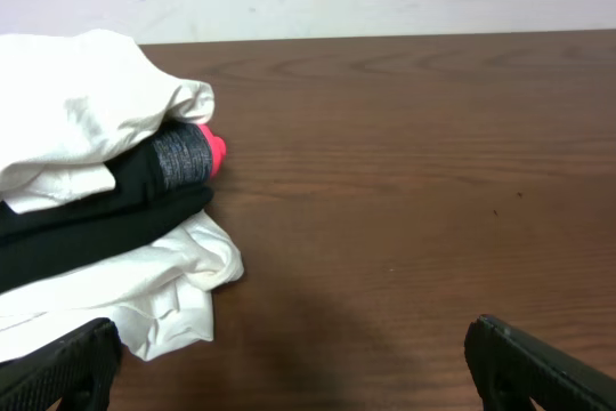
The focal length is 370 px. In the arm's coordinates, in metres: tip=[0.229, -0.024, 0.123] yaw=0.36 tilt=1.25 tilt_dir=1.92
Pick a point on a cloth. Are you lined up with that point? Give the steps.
Cloth: at (144, 289)
Going straight down, the gripper lands: below the image
Gap right in the image ≈ -0.082 m
Gap up in the image ≈ 0.071 m
Image right, in the arm's axes = (cos(yaw), sin(yaw)) = (cos(0.36), sin(0.36)) = (0.936, 0.352)
Image up, in the arm's axes = (-sin(yaw), cos(yaw)) = (-0.352, 0.936)
Move = gap right · image right + gap up · image up = -0.082 · (0.936, 0.352) + 0.071 · (-0.352, 0.936) = (-0.102, 0.038) m
New position = tip + move = (0.229, -0.024) + (-0.102, 0.038) = (0.127, 0.014) m
Length of the move = √((-0.102)² + 0.038²) = 0.109 m
Lined up (within 0.02 m)? 0.109 ≥ 0.02, so no
